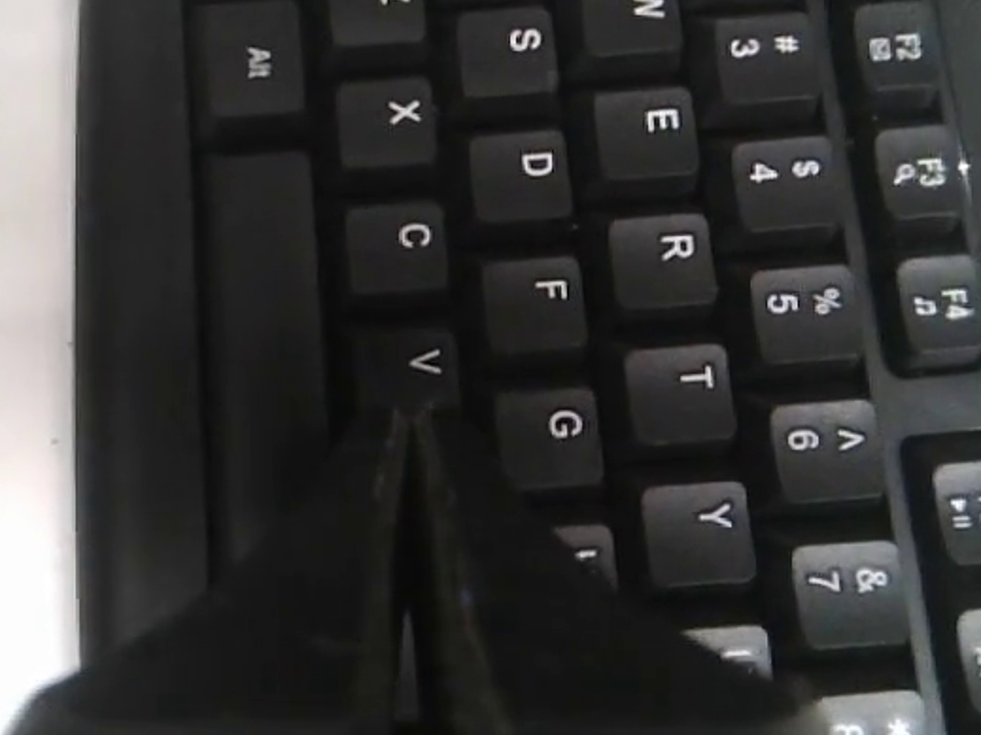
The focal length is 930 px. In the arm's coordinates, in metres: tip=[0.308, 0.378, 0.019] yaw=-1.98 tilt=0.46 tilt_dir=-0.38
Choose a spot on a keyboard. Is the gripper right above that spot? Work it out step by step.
Keyboard: at (590, 150)
Going straight down, the gripper lands at: (408, 511)
Gap right in the image ≈ 0.026 m
Gap up in the image ≈ 0.053 m
Image right, in the arm's axes = (cos(yaw), sin(yaw)) = (cos(-1.98), sin(-1.98)) = (-0.398, -0.917)
Image up, in the arm's axes = (-sin(yaw), cos(yaw)) = (0.917, -0.398)
Move = gap right × image right + gap up × image up = 0.026 × (-0.398, -0.917) + 0.053 × (0.917, -0.398) = (0.038, -0.045) m
Target = tip + move = (0.308, 0.378) + (0.038, -0.045) = (0.346, 0.333) m
Distance to move = √(0.038² + (-0.045)²) = 0.059 m
Lined up (within 0.02 m)? 0.059 ≥ 0.02, so no
